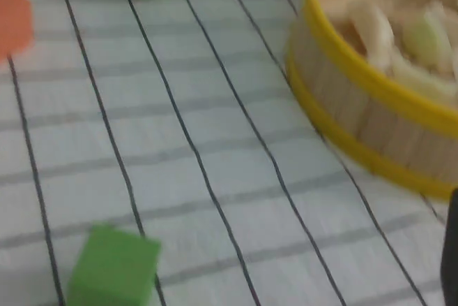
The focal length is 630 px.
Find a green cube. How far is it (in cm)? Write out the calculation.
Position in the image: (112, 277)
Edges: (74, 268), (150, 290)
Size in pixels = sqrt((150 - 74)^2 + (290 - 268)^2) = 79 px
Actual size: about 3.7 cm
Depth = focal length * actual size / size in pixels = 630 * 3.7 / 79 = 29.5 cm
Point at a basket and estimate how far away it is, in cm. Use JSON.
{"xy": [422, 142], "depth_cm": 40.6}
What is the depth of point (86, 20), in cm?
48.3
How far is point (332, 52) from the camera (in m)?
0.421
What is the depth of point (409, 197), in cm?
43.1
